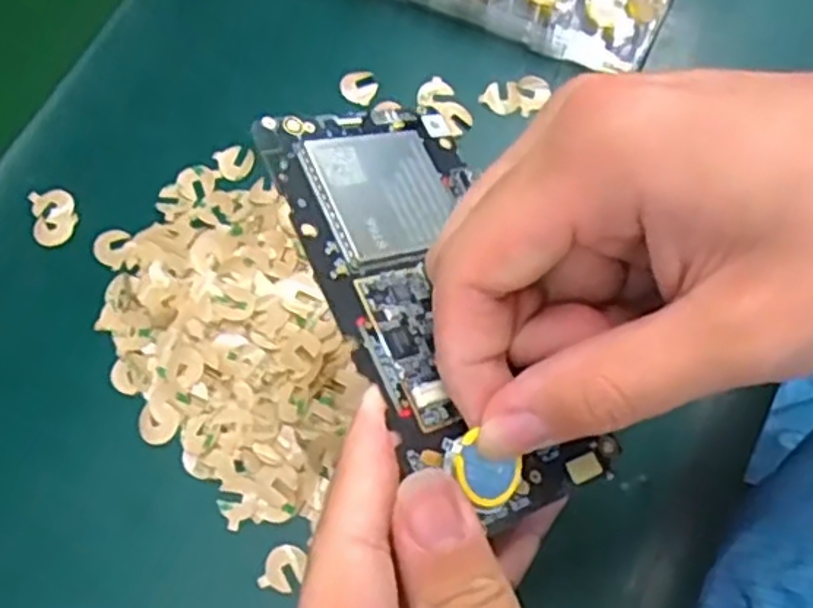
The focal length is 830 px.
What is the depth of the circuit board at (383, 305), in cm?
22.7
